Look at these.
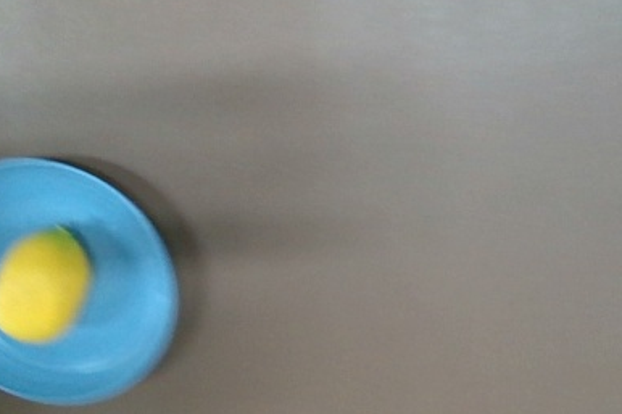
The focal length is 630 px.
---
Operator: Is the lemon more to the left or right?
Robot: Left
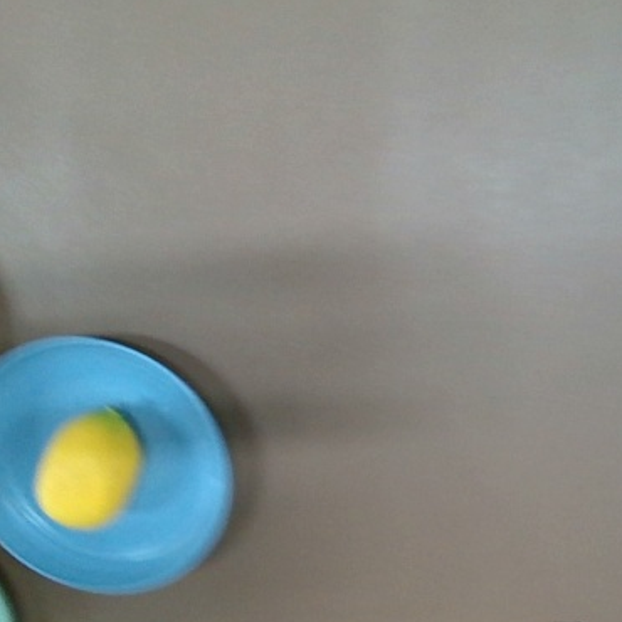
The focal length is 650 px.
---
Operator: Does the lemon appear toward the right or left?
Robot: Left
